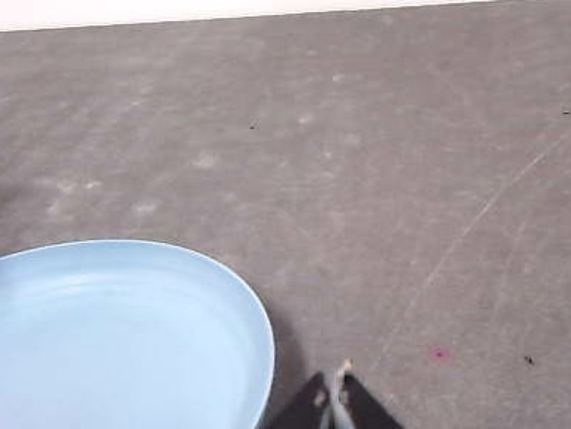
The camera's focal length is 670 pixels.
Figure out whether the blue plate seen at (x=38, y=396) lies left or right of the hand.
left

gripper pushed 300 mm where it points... still short of the blue plate seen at (x=38, y=396)?
No.

